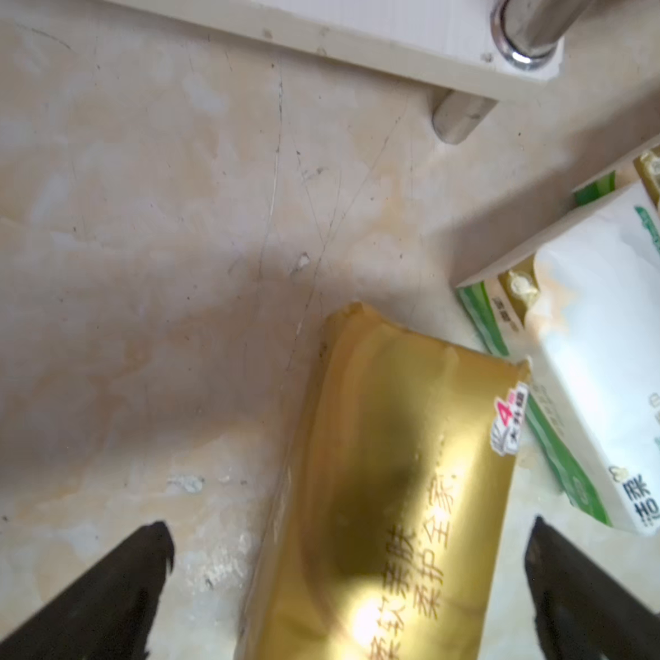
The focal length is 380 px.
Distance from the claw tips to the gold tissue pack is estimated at 34 millimeters.
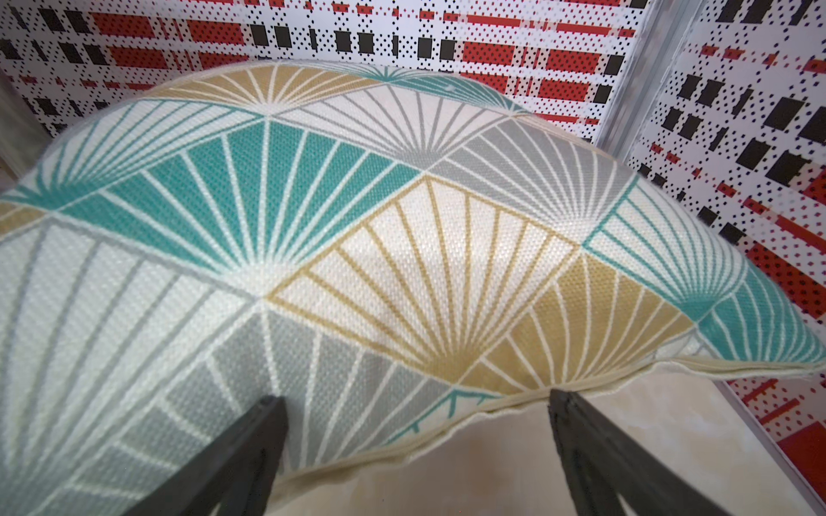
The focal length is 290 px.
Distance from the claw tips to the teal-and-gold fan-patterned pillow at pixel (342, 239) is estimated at 62 millimeters.
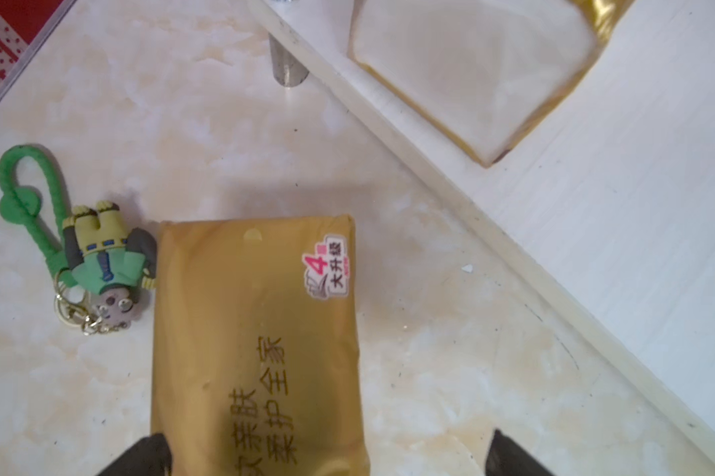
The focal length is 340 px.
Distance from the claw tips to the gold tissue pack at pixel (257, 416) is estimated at 34 millimeters.
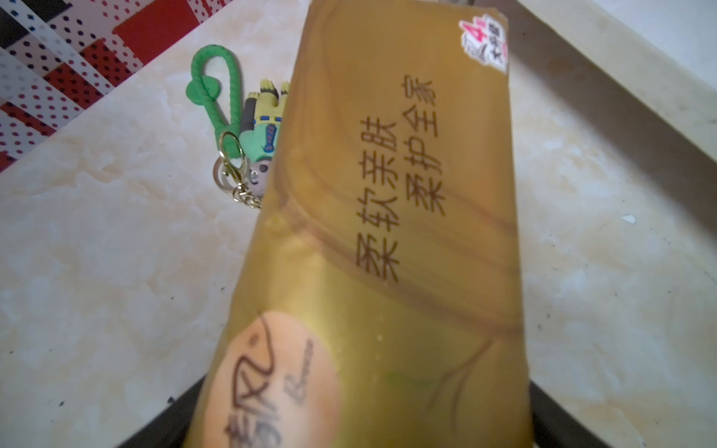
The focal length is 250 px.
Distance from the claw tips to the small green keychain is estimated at 125 millimeters.
